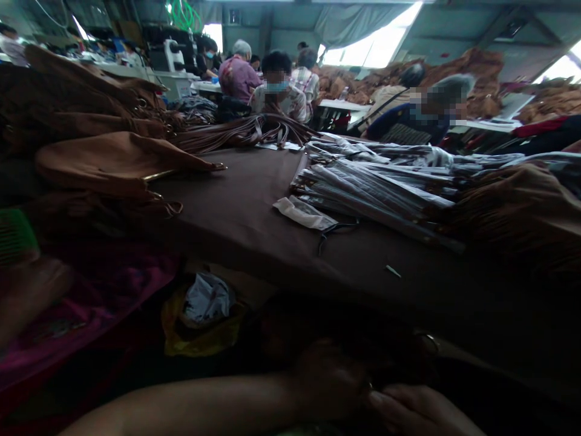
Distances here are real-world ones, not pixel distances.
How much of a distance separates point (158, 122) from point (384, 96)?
209.7 centimetres

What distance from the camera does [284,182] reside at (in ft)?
1.914

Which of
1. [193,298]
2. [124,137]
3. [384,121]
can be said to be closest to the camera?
[124,137]

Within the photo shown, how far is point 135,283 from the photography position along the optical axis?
1.478 feet

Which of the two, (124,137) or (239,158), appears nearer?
(124,137)

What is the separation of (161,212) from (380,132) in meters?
1.503

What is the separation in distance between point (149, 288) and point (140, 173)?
0.424 meters

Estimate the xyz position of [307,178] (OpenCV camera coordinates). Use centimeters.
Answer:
(4.6, -15.2, 55.7)

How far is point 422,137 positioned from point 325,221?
1328mm

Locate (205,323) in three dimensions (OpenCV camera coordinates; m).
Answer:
(-0.295, 0.481, 0.621)

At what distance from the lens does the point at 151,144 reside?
1.623ft

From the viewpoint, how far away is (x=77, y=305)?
333 millimetres

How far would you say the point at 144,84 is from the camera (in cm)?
67.6

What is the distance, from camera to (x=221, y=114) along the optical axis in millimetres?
998

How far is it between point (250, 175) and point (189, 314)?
2.123ft

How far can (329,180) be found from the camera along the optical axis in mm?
543

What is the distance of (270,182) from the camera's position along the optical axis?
57.3cm

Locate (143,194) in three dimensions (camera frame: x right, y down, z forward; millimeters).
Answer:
(-315, -66, 363)

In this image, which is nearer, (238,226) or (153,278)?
(238,226)

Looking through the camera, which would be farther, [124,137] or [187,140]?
[187,140]

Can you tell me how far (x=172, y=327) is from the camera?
0.575 metres

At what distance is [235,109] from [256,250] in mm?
1102

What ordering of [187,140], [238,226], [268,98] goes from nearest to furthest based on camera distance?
1. [238,226]
2. [187,140]
3. [268,98]
